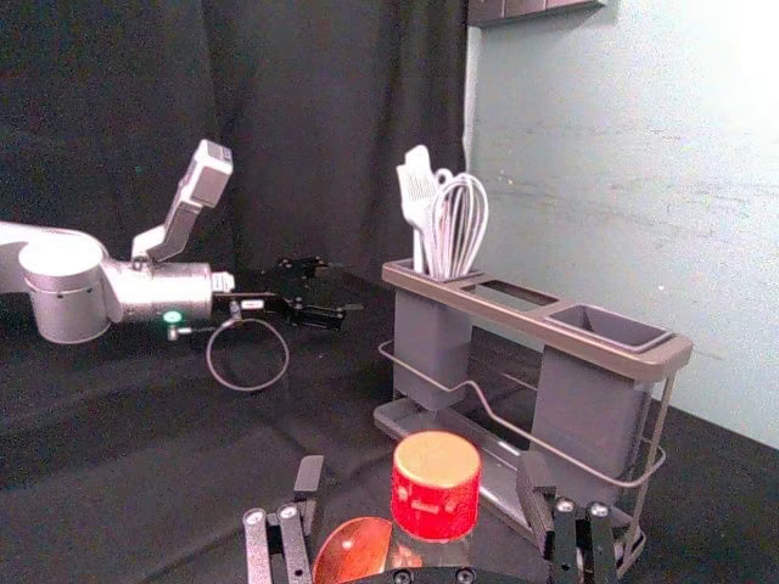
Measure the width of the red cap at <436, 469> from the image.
The red cap at <436, 469>: about 2.6 centimetres.
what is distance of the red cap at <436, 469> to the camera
Depth: 15.1 centimetres.
